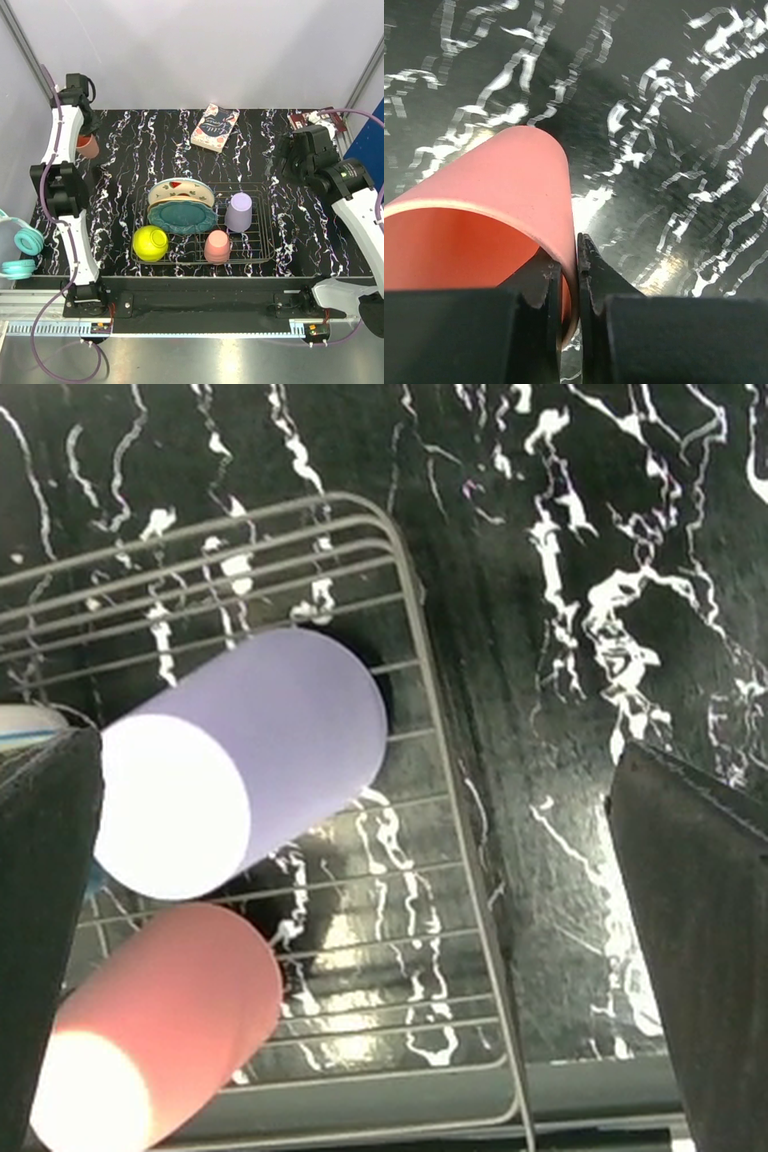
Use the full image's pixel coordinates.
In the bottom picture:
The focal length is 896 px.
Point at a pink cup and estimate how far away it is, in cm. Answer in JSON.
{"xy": [156, 1034], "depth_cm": 32.8}
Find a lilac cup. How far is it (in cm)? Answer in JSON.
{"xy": [235, 760], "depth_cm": 27.1}
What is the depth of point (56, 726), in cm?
36.6
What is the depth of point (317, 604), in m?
0.419
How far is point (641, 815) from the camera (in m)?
0.133
